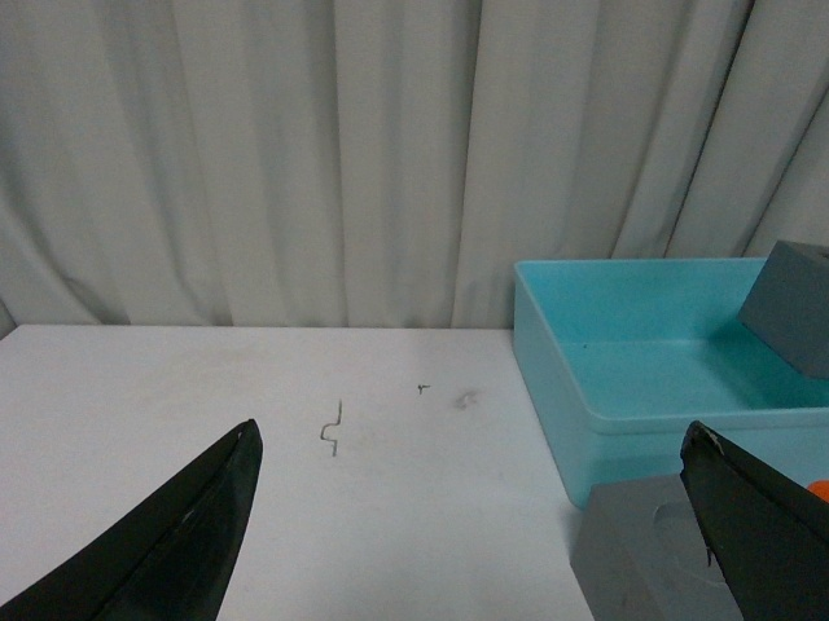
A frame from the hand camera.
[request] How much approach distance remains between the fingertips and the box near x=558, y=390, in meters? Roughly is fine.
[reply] 0.24 m.
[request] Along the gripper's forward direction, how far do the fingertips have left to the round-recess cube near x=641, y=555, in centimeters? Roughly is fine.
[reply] 9 cm.
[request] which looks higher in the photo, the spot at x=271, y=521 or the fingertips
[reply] The fingertips.
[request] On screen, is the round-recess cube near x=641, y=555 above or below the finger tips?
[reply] Below.
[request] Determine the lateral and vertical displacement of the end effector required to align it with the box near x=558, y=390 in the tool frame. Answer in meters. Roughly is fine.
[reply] Right: 0.10 m and down: 0.18 m.
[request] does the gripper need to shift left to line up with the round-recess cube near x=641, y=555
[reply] No.
